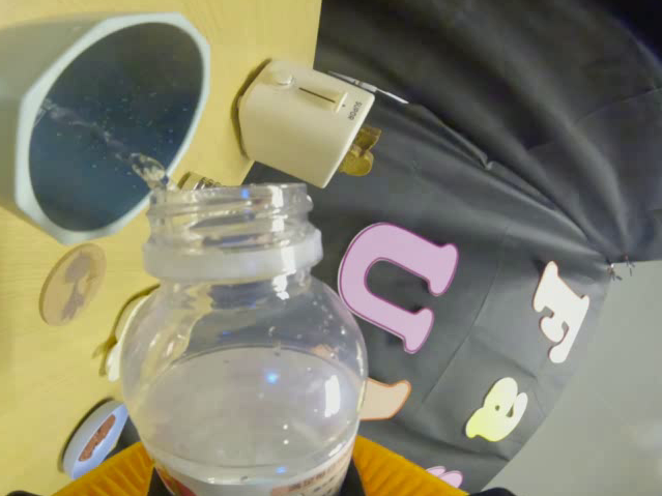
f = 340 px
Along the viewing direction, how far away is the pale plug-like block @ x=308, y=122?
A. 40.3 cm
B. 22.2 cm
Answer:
A
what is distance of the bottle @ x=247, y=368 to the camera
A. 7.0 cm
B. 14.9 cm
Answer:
A
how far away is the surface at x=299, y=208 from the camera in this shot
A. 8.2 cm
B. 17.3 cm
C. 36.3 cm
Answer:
A
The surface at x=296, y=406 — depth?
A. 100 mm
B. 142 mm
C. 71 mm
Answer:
C
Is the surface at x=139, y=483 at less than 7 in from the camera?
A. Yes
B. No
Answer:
A
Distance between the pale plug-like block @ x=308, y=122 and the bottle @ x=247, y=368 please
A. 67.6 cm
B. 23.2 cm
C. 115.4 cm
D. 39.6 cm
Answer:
D
